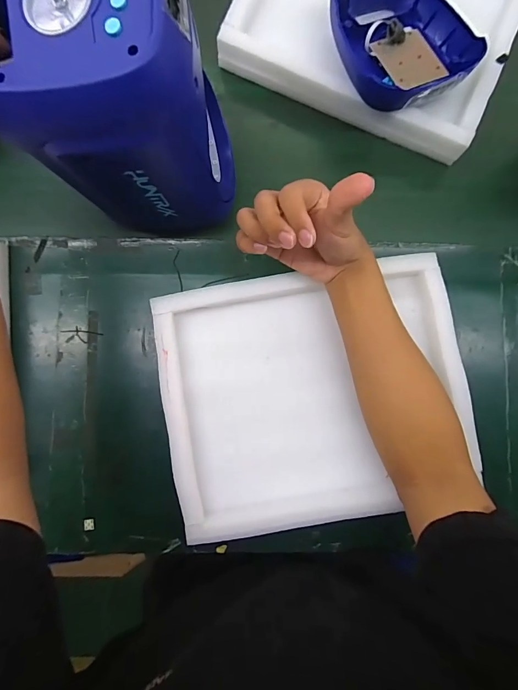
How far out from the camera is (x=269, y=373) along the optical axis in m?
0.43

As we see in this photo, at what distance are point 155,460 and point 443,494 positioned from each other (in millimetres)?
339

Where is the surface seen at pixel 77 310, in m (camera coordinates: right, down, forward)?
(-0.236, -0.045, 0.453)

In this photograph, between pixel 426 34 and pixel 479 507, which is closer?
pixel 479 507

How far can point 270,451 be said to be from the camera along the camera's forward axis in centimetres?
42.9

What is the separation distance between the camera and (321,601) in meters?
0.32

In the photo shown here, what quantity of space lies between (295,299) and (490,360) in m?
0.28

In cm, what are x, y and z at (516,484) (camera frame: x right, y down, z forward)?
(33.5, 18.1, 45.1)

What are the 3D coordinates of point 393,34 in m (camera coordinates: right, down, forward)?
(0.167, -0.385, 0.430)

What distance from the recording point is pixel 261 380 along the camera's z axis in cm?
43.5

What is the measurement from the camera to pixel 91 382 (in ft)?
1.47

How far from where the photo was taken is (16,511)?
26.1 cm

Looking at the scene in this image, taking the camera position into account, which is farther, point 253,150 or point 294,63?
point 253,150

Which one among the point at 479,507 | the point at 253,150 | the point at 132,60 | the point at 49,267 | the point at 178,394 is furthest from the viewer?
the point at 253,150

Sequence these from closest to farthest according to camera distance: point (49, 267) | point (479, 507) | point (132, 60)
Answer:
point (132, 60) < point (479, 507) < point (49, 267)

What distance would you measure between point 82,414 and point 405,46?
0.62 m

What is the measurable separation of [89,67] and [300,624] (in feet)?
1.52

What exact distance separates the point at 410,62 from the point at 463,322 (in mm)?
338

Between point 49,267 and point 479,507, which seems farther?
point 49,267

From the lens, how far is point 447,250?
465 mm

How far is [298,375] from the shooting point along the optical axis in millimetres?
434

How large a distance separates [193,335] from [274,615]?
29.0 centimetres

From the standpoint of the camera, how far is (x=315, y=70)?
464mm
